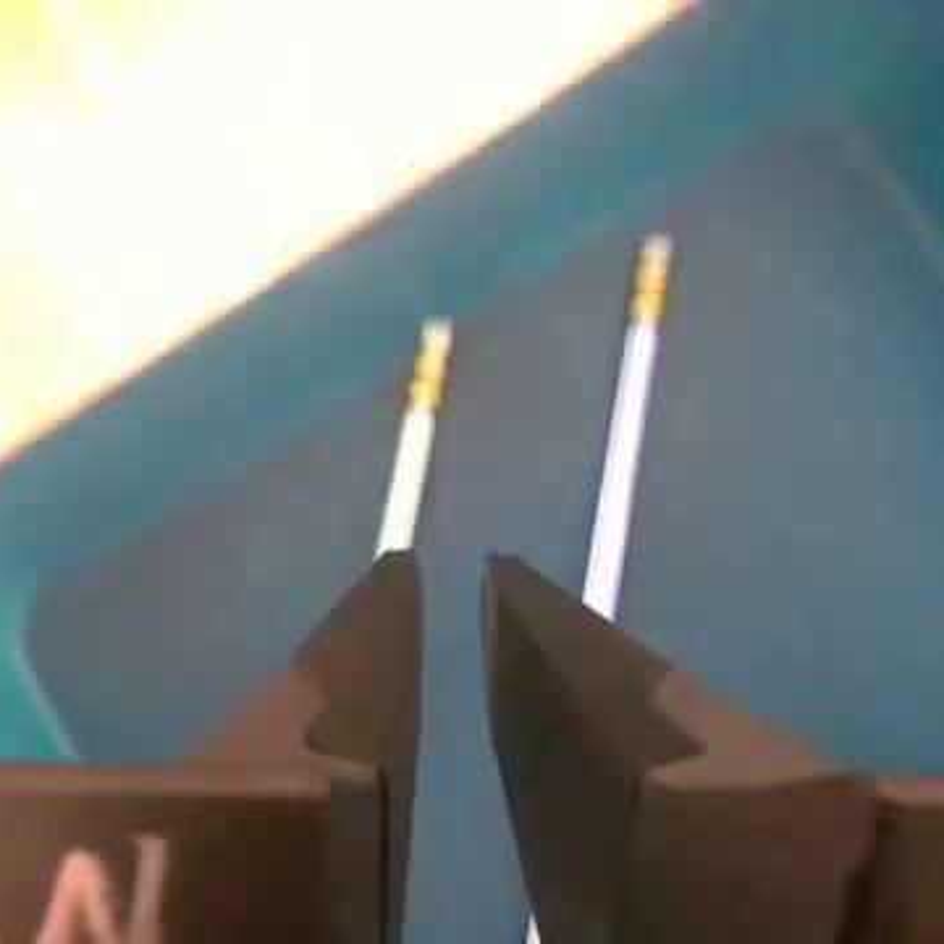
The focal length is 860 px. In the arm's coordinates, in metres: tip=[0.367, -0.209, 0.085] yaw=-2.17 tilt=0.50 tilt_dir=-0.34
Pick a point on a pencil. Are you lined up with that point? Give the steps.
Pencil: pixel (405, 499)
Spot straight below the gripper: (472, 594)
Gap right in the image ≈ -0.015 m
Gap up in the image ≈ 0.022 m
Image right, in the arm's axes = (cos(yaw), sin(yaw)) = (cos(-2.17), sin(-2.17)) = (-0.564, -0.826)
Image up, in the arm's axes = (-sin(yaw), cos(yaw)) = (0.826, -0.564)
Move = gap right × image right + gap up × image up = -0.015 × (-0.564, -0.826) + 0.022 × (0.826, -0.564) = (0.027, 0.000) m
Target = tip + move = (0.367, -0.209) + (0.027, 0.000) = (0.394, -0.209) m
Length of the move = √(0.027² + 0.000²) = 0.027 m
Lined up (within 0.02 m)? 0.027 ≥ 0.02, so no
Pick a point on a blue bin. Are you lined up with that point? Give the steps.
Blue bin: pixel (916, 575)
Spot straight below the gripper: (472, 594)
Gap right in the image ≈ 0.098 m
Gap up in the image ≈ 0.005 m
Image right, in the arm's axes = (cos(yaw), sin(yaw)) = (cos(-2.17), sin(-2.17)) = (-0.564, -0.826)
Image up, in the arm's axes = (-sin(yaw), cos(yaw)) = (0.826, -0.564)
Move = gap right × image right + gap up × image up = 0.098 × (-0.564, -0.826) + 0.005 × (0.826, -0.564) = (-0.051, -0.084) m
Target = tip + move = (0.367, -0.209) + (-0.051, -0.084) = (0.316, -0.293) m
Length of the move = √((-0.051)² + (-0.084)²) = 0.098 m
Lined up (within 0.02 m)? 0.098 ≥ 0.02, so no
